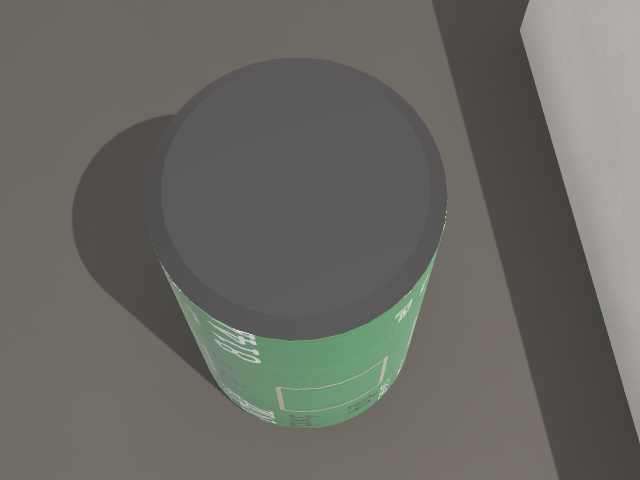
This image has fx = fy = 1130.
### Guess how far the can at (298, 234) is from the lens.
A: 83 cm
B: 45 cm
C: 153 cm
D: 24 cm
D

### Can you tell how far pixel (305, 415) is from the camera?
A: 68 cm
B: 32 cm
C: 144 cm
B

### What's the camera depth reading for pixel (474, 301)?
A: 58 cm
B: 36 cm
B

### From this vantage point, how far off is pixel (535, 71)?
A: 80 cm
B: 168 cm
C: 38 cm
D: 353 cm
C

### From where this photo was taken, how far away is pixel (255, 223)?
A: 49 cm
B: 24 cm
B

